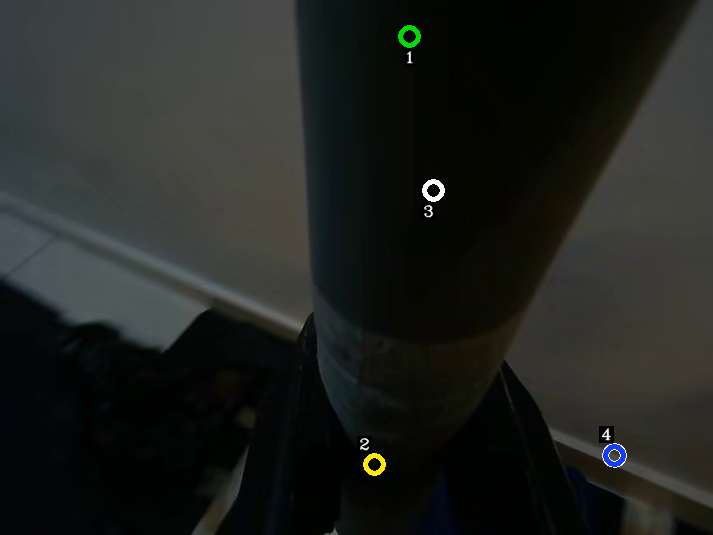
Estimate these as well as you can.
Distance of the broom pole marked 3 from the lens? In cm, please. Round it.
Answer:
about 5cm
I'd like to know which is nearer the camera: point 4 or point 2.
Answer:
point 2
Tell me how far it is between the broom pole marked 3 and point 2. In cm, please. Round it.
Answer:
about 4cm
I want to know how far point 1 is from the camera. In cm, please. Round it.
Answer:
about 4cm
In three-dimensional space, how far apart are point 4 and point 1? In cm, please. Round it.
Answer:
about 74cm
